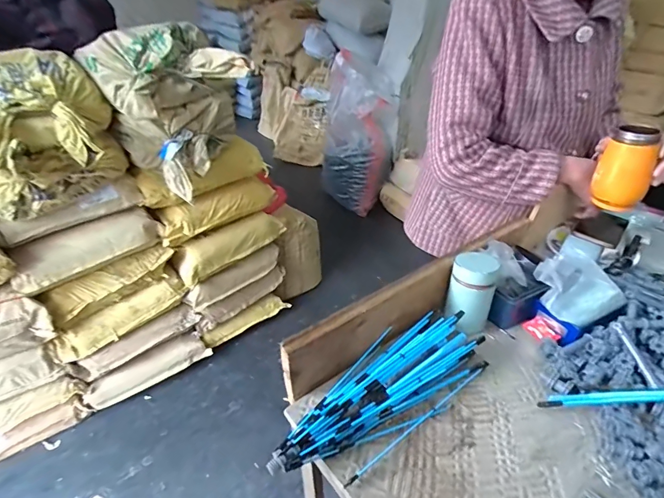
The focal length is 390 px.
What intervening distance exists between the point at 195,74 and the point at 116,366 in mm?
970

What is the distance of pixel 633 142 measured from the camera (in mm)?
580

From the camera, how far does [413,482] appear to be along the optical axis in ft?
1.382

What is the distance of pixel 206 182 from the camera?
1.276 m

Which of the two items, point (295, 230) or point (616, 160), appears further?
point (295, 230)

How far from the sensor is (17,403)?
1120mm

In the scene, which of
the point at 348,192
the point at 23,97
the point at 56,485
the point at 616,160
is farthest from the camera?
the point at 348,192

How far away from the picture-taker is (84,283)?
3.783 ft

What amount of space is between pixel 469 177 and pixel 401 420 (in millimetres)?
411

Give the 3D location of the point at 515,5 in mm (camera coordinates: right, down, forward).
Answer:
(290, -384, 611)

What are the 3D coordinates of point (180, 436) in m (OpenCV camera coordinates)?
(-0.494, 0.611, 1.259)

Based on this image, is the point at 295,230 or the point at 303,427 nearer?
the point at 303,427

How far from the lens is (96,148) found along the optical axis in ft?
3.313

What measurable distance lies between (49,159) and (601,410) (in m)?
1.235

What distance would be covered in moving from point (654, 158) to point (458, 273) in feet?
1.104

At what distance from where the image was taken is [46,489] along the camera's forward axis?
1.094 m

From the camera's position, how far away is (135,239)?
1207mm

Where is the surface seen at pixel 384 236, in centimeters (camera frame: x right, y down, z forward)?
(35.2, -8.7, 260.5)

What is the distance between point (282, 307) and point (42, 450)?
91.4 centimetres

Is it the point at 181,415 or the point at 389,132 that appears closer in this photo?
the point at 181,415

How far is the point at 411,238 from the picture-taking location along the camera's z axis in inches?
33.81

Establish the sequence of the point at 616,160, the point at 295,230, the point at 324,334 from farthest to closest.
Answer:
the point at 295,230 > the point at 616,160 > the point at 324,334

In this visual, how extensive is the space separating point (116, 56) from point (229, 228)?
23.79 inches
